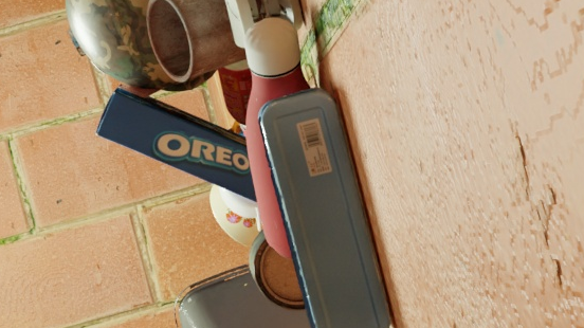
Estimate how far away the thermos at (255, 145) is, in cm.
84.0
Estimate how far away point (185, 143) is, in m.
1.12
